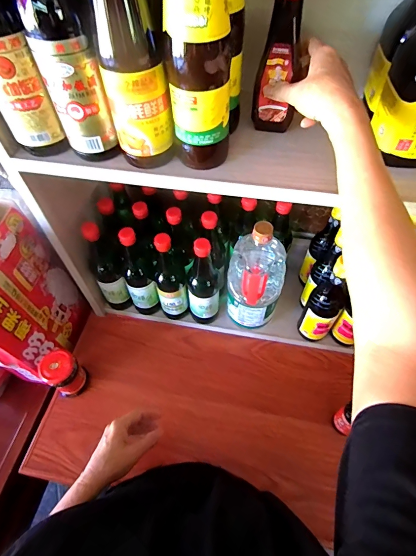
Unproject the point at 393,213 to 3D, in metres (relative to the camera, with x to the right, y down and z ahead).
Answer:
(0.163, -0.057, 0.288)

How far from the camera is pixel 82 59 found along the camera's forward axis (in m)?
0.331

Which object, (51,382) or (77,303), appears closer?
(51,382)

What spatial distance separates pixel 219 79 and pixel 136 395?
0.625m

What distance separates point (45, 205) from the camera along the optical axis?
0.533 meters

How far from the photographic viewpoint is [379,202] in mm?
292

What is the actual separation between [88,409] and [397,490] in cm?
65.4

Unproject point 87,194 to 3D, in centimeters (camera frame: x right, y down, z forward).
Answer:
(-23.7, -16.2, 64.4)

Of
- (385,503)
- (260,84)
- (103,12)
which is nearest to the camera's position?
(385,503)

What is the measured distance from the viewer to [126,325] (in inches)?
32.09

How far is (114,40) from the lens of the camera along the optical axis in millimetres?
319

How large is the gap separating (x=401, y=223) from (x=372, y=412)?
0.161 m

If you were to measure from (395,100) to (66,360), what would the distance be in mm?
665

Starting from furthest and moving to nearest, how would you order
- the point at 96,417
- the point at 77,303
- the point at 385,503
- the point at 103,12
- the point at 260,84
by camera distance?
1. the point at 77,303
2. the point at 96,417
3. the point at 260,84
4. the point at 103,12
5. the point at 385,503

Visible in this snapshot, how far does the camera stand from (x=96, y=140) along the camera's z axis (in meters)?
0.401

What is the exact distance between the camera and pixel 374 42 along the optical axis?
0.437 m

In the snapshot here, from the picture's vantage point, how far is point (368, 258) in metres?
0.293

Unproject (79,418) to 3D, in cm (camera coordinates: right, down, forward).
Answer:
(-27.3, 29.7, 70.5)

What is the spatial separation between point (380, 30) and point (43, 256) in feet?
2.164

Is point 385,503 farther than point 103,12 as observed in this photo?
No

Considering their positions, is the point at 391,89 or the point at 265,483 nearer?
the point at 391,89

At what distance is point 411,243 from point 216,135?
236 millimetres

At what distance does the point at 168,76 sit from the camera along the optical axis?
1.130 feet
